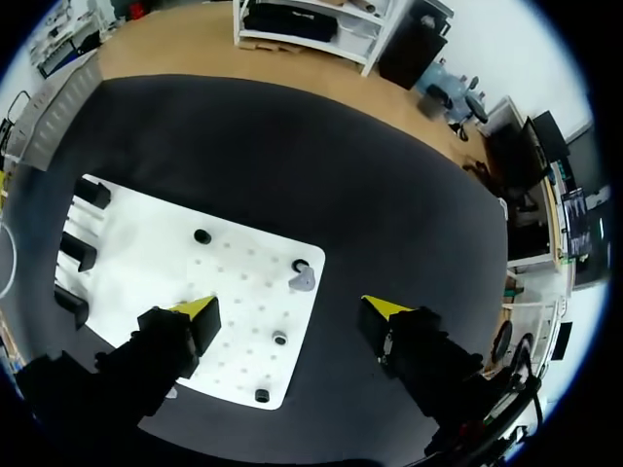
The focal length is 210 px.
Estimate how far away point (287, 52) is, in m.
1.25
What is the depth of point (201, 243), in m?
0.15
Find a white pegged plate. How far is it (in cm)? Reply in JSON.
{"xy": [147, 253], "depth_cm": 14.3}
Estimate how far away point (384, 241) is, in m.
0.19
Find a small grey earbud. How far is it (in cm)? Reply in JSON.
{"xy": [303, 280], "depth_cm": 13.0}
